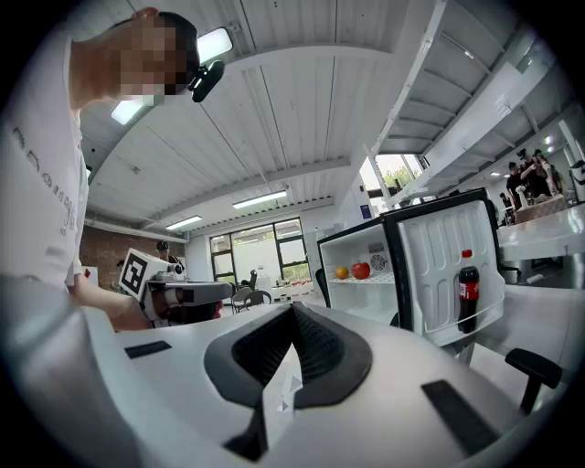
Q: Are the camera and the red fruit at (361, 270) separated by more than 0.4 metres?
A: Yes.
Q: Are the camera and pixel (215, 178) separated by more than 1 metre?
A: Yes.
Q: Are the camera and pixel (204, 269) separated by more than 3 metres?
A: Yes.
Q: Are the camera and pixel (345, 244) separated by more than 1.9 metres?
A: No.
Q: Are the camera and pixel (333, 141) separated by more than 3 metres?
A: No.
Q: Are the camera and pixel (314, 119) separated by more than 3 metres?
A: No.
